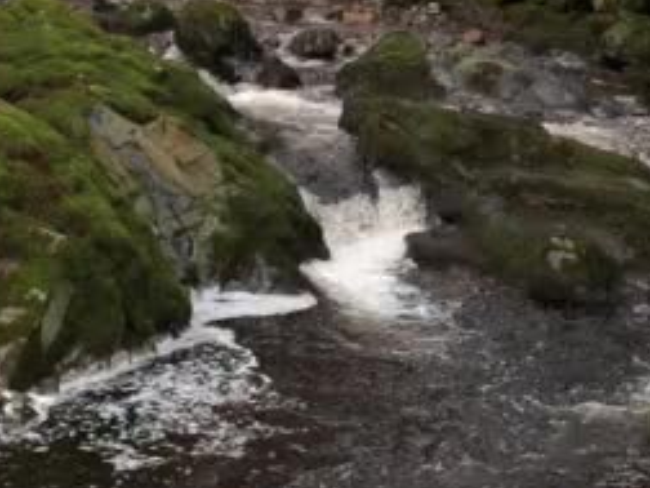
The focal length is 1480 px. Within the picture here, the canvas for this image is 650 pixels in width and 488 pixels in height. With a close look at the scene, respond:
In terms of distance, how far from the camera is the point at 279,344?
14.3 metres

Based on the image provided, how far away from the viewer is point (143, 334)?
1396 cm

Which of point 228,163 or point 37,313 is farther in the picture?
point 228,163

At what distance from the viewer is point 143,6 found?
24.4m

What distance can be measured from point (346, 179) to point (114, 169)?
3640 mm

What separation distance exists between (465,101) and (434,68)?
138 cm

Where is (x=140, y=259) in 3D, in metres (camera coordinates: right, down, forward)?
(-1.76, 0.15, 14.31)

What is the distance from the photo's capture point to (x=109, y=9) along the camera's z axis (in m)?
25.8

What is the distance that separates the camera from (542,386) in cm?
1331

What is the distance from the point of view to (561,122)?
818 inches

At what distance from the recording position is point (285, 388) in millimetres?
13181

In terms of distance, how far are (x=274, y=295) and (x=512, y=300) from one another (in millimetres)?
2496

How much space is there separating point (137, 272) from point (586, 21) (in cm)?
1297

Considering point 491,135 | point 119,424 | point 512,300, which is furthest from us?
point 491,135

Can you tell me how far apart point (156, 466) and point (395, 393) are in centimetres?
252

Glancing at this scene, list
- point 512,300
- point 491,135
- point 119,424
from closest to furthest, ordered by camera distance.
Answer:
point 119,424 < point 512,300 < point 491,135

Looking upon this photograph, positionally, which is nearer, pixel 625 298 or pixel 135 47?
pixel 625 298

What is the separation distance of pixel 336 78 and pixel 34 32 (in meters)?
5.31

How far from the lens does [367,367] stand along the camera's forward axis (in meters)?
13.7

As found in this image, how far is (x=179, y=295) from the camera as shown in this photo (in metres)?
14.6

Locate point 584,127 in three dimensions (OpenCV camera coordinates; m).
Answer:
(3.64, -1.63, 20.57)

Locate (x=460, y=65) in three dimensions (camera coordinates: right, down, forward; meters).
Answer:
(2.05, -2.69, 22.23)
